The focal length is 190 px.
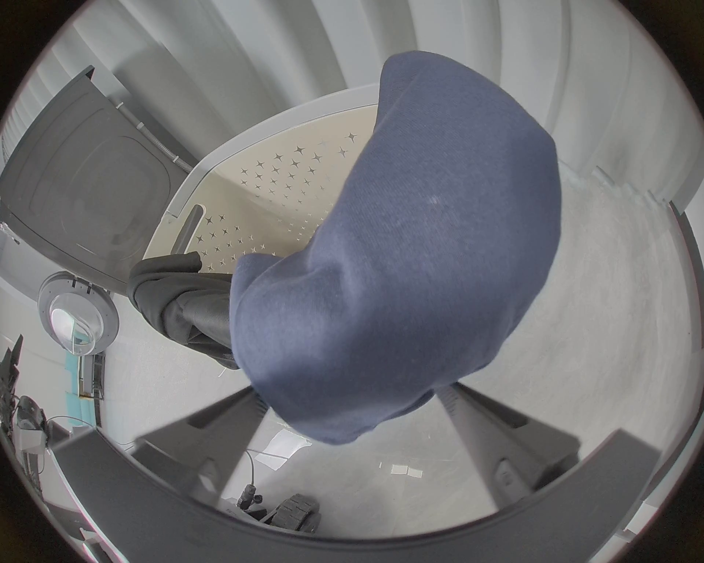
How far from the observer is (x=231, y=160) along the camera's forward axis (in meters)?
0.257

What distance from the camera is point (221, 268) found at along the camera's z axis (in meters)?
0.330

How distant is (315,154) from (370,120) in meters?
0.096

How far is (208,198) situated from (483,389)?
2.105 ft

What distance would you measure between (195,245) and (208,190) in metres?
0.104

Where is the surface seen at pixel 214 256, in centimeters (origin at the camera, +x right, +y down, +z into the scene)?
(-26.5, -4.8, 31.4)

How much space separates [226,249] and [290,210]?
0.154 m

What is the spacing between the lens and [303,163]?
0.261 m

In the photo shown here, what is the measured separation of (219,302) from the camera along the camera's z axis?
0.148 metres

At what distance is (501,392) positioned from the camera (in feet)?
0.939

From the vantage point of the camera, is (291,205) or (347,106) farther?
(291,205)

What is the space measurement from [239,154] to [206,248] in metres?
0.178

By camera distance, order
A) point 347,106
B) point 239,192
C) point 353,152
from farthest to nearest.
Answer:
point 239,192 > point 353,152 > point 347,106

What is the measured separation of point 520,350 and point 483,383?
0.104 meters

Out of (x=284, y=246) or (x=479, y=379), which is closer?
(x=479, y=379)

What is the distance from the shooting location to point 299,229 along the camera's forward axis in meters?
0.439

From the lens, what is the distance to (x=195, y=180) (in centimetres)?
25.5

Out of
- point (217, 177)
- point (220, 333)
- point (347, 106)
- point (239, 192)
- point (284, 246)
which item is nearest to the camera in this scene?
point (220, 333)

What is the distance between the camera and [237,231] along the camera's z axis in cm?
35.3

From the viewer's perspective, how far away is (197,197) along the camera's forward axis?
0.877 ft

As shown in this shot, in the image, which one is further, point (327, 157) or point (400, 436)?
point (400, 436)

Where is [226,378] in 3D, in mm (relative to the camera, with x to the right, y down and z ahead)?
(-395, 305, 489)

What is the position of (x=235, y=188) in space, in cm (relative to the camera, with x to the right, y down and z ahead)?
(-22.8, -17.9, 31.1)
